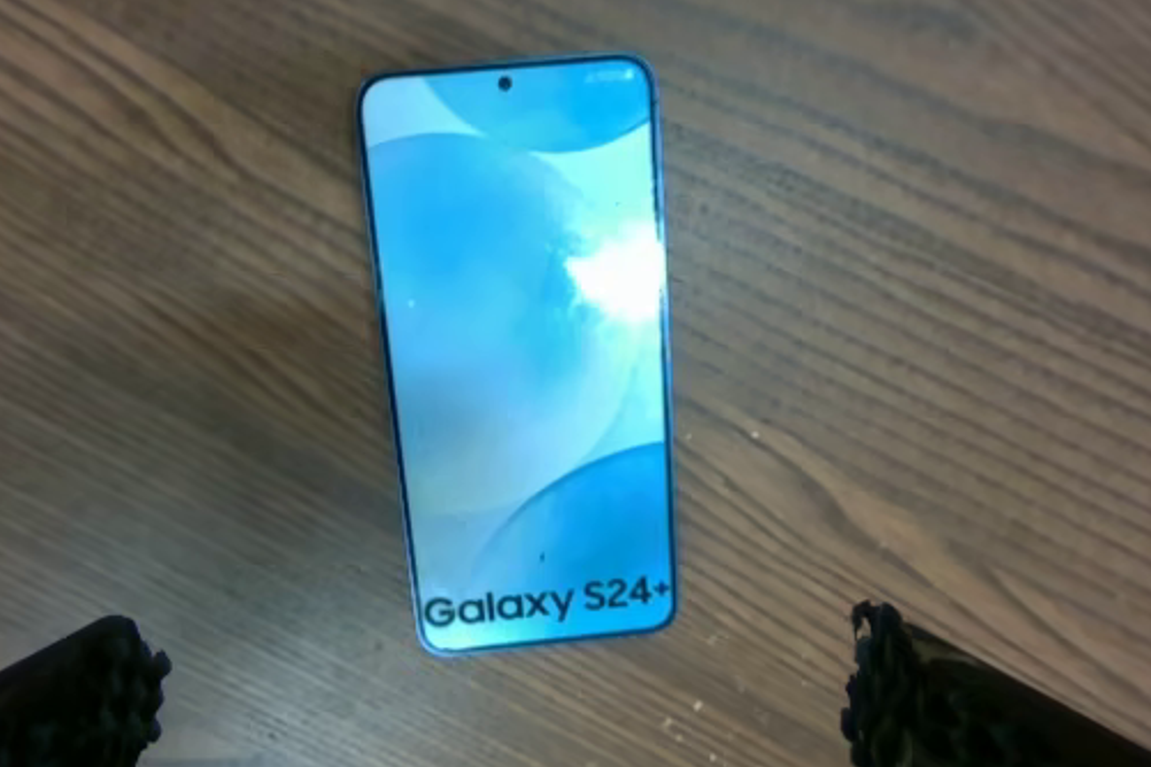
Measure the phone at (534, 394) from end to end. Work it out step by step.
Actual size: about 15.5 cm
Edge pixels: (503, 65), (558, 639)
Size in pixels = sqrt((558 - 503)^2 + (639 - 65)^2) = 577 px
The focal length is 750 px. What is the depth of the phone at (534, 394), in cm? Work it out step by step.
Distance = focal length * actual size / size in pixels = 750 * 15.5 / 577 = 20.1 cm
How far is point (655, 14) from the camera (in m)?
0.191
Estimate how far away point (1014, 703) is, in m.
0.068
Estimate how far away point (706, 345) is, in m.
0.209
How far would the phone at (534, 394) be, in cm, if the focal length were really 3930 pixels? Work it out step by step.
Distance = focal length * actual size / size in pixels = 3930 * 15.5 / 577 = 105.6 cm
